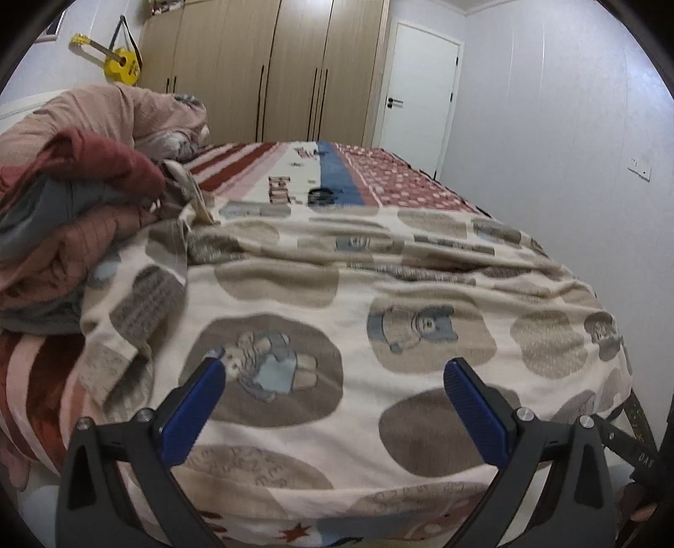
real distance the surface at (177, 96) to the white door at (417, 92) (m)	2.400
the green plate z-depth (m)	green plate not found
